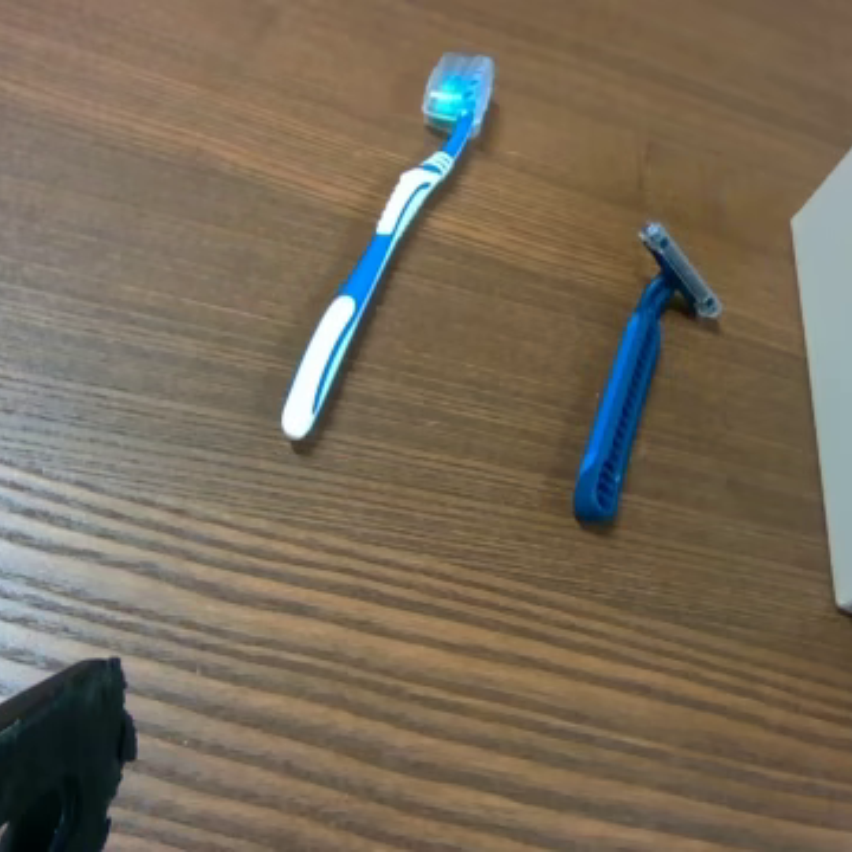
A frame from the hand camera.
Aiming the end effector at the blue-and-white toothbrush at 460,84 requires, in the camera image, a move up.
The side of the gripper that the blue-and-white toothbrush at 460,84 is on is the left.
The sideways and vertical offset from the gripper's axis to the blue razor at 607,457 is 1.3 in right and 1.5 in down.
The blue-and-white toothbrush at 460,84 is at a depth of 11.9 in.
